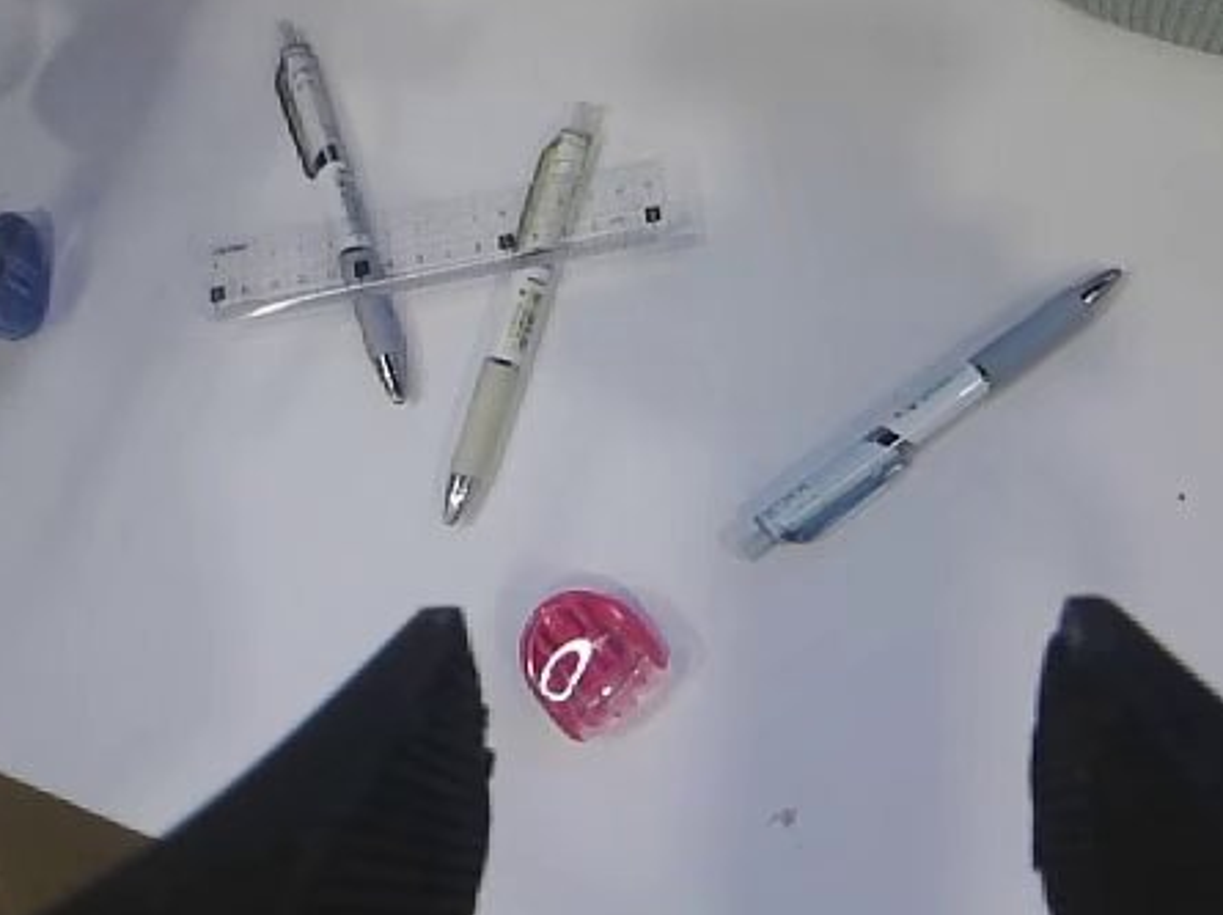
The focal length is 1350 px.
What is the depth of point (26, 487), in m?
0.461
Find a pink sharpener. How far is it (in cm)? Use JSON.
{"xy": [597, 658], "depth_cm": 40.2}
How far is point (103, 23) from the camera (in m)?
0.505
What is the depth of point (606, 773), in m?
0.411
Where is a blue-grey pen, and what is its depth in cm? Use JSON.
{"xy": [834, 490], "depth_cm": 41.4}
